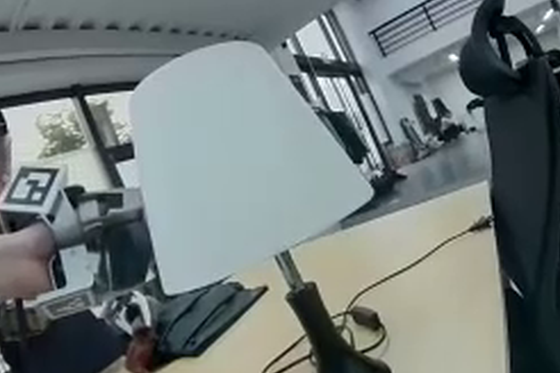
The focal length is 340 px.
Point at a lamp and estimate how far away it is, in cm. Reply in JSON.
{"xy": [251, 167], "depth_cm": 23.2}
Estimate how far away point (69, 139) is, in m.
2.456
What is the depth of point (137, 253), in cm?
36.3
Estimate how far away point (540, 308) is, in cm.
51.2
